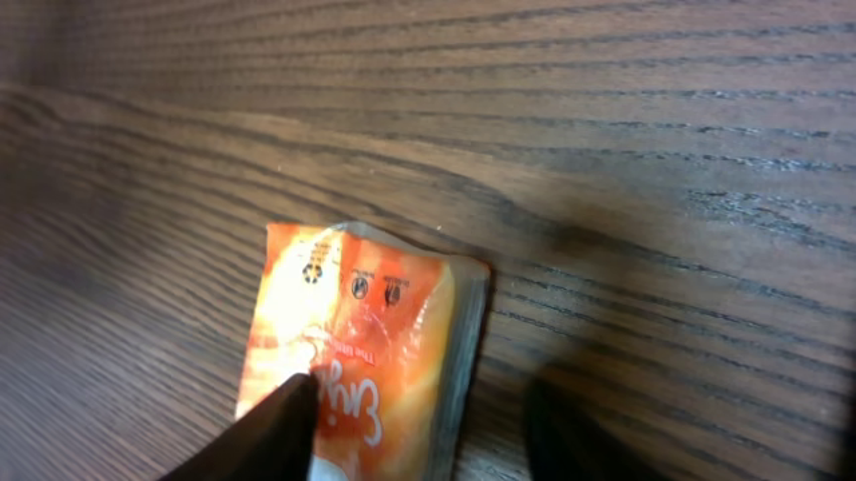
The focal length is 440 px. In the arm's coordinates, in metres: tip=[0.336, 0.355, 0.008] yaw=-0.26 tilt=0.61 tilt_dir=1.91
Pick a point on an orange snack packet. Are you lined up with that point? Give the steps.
Orange snack packet: pixel (369, 307)
Going straight down, the gripper lands at: (423, 397)
Gap right in the picture ≈ -0.008 m
Gap up in the picture ≈ 0.020 m
Picture right, in the arm's axes = (cos(yaw), sin(yaw)) = (cos(-0.26), sin(-0.26)) = (0.966, -0.257)
Picture up, in the arm's axes = (-sin(yaw), cos(yaw)) = (0.257, 0.966)
Move = gap right × picture right + gap up × picture up = -0.008 × (0.966, -0.257) + 0.020 × (0.257, 0.966) = (-0.003, 0.021) m
New position = tip + move = (0.336, 0.355) + (-0.003, 0.021) = (0.333, 0.376) m
Length of the move = √((-0.003)² + 0.021²) = 0.021 m
Lined up (within 0.02 m)? 0.021 ≥ 0.02, so no
